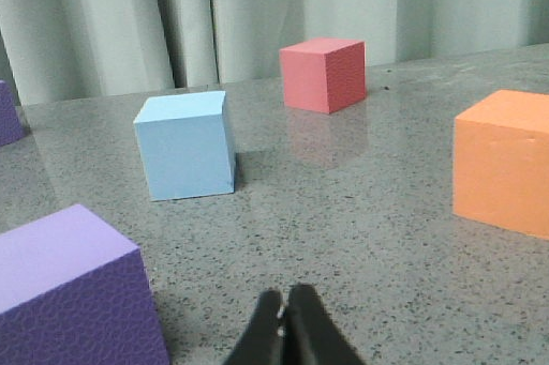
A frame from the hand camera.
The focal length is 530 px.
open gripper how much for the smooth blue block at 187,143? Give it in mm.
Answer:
Just about 64 millimeters.
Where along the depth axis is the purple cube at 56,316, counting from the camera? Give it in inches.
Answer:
I'd say 7.4 inches.
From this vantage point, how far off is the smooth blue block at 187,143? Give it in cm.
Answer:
Approximately 36.3 centimeters.
